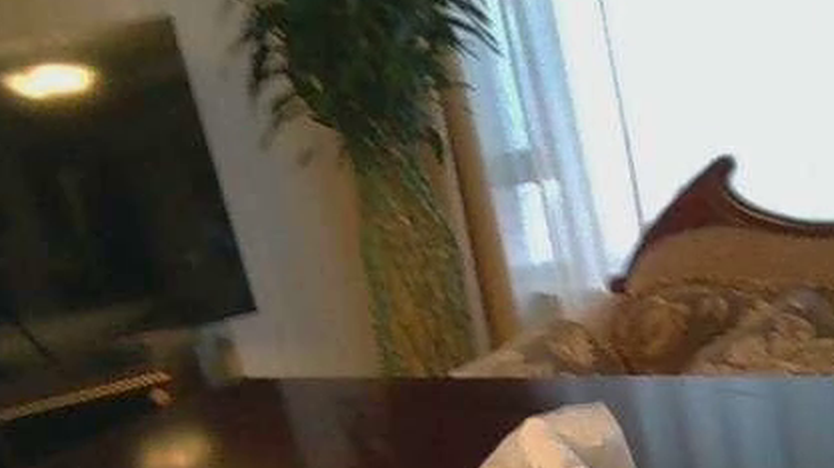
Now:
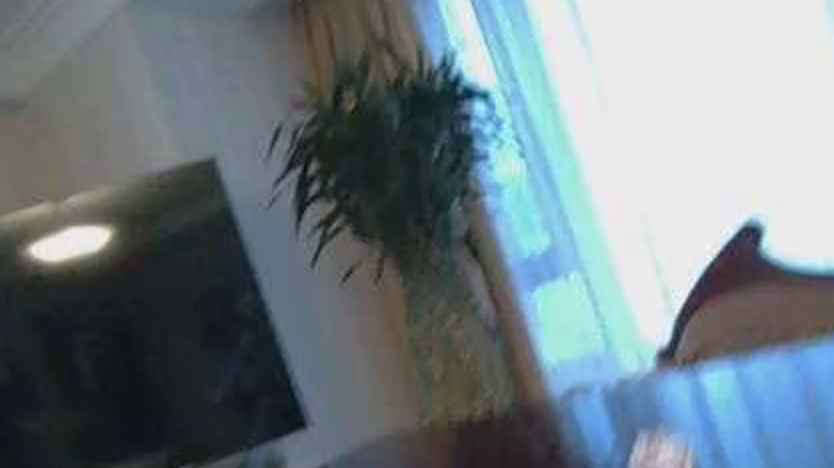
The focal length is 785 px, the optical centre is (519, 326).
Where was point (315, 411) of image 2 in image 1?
[265, 297]
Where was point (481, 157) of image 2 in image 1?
[456, 46]
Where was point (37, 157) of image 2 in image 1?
out of view
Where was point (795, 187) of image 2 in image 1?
[788, 116]
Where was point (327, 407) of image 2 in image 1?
[279, 293]
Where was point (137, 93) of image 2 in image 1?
out of view
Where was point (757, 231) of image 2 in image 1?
[730, 165]
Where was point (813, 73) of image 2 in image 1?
out of view
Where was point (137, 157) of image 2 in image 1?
[95, 2]
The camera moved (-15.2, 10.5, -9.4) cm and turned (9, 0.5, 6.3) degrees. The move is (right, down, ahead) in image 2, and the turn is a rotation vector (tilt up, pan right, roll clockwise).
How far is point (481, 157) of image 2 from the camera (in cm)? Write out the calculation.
Same point in image 1: (456, 46)
Lens distortion: small
Without the rotation = (456, 46) rotated by (-9, -0.5, -6.3) degrees = (429, 187)
Parallax in x = 429 - 481 = -52 px
Pixels from centre = 429 - 519 = -90 px
Depth = (focal length * move right - pixels from centre * move ahead) / parallax = (785 * (-15.2) - (-90) * (-9.4)) / (-52) = (-11932 - 846) / (-52) = -12778 / (-52) = 245.7 cm
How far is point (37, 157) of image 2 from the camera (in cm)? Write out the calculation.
Same point in image 1: out of view, so can't triangulate
Estimated depth ≈ 309.2 cm
